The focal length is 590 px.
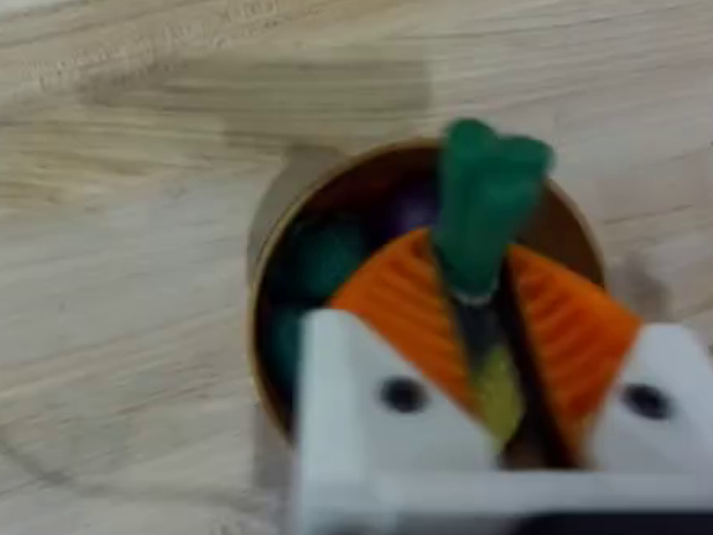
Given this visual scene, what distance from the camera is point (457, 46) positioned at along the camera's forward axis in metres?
0.328

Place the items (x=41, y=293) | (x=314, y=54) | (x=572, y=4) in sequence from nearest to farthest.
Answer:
(x=41, y=293) < (x=314, y=54) < (x=572, y=4)

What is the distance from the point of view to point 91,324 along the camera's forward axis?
0.943 feet

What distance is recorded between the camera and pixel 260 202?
1.000ft

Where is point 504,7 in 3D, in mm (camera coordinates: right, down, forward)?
(81, -143, 333)

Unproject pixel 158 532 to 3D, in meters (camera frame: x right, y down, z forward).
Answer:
(-0.101, 0.135, 0.294)

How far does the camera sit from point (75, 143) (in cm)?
28.6

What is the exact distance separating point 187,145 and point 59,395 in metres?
0.141

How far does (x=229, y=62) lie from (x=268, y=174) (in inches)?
2.40

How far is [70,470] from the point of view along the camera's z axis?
28.5cm

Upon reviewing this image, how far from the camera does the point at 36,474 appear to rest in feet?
0.924

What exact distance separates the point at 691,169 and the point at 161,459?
13.18 inches

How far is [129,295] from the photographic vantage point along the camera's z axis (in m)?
0.291

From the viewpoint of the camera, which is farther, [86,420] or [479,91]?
[479,91]

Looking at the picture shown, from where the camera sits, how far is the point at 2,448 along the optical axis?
0.913 ft

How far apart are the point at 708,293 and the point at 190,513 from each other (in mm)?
314

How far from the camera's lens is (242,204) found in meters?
0.303

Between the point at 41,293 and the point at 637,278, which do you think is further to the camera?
the point at 637,278

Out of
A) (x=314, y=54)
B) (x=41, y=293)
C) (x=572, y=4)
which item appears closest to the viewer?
(x=41, y=293)

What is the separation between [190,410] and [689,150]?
1.033 ft

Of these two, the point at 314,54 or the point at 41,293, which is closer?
the point at 41,293

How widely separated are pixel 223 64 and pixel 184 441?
0.639 ft

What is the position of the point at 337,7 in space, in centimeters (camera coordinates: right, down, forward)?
(-1.1, -13.8, 31.5)
